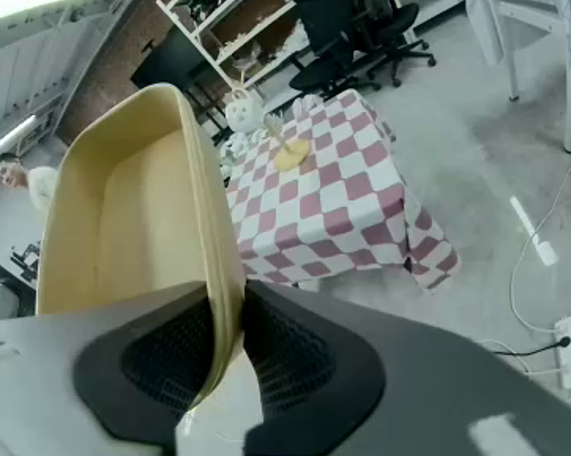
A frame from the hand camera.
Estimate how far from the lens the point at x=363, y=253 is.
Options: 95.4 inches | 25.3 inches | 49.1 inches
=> 25.3 inches
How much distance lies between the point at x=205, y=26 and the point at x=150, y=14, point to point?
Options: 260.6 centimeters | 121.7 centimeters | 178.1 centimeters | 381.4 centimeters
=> 121.7 centimeters
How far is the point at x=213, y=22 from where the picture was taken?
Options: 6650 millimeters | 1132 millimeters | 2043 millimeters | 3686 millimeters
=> 2043 millimeters
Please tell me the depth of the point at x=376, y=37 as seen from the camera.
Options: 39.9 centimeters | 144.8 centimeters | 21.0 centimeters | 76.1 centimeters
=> 144.8 centimeters
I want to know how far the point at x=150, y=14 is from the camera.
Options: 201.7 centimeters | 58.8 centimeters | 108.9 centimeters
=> 201.7 centimeters
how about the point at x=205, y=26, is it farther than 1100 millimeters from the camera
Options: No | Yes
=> Yes
